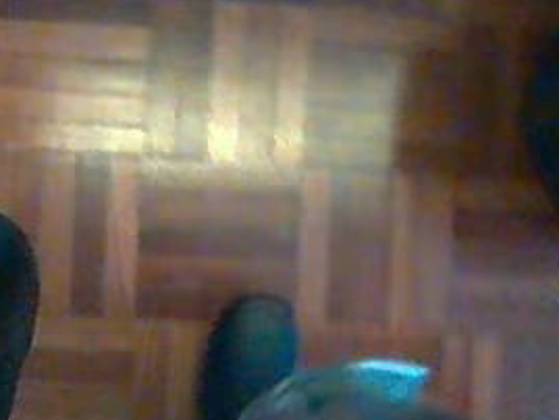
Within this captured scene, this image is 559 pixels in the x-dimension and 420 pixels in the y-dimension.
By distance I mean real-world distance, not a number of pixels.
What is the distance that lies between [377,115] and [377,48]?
0.052 metres

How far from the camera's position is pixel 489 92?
67.0cm

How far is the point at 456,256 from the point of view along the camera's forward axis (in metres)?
0.667

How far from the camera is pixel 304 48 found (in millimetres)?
654

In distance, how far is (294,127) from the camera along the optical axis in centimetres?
65.3

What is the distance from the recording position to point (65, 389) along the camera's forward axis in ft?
2.063

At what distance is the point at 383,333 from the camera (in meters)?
0.658

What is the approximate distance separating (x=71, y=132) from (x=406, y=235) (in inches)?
10.60

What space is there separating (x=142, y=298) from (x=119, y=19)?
8.36 inches

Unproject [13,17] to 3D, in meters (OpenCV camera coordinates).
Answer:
(-0.201, -0.145, 0.629)

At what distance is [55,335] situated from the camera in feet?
2.062

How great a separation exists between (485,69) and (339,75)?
0.379ft

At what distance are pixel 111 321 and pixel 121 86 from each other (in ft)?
0.585

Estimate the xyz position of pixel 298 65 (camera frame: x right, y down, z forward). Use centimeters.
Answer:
(1.4, -11.1, 65.4)

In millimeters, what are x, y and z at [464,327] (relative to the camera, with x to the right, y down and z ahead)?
(144, 92, 666)

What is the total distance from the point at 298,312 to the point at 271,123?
0.482ft

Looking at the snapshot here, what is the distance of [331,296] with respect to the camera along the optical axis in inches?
25.76

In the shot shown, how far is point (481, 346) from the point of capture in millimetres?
667
